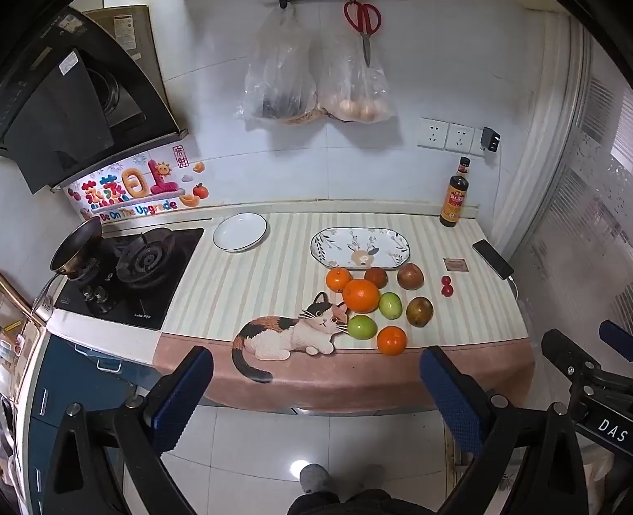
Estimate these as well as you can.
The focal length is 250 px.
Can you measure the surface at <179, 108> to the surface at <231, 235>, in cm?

That's roughly 44.2 cm.

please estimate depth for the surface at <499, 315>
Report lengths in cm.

Looks like 52.7 cm.

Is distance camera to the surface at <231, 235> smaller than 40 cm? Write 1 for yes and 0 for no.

0

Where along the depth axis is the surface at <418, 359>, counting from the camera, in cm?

47.9 cm or so.

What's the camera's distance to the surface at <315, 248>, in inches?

Depth: 27.3 in.

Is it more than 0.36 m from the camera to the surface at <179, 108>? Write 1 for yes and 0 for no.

1

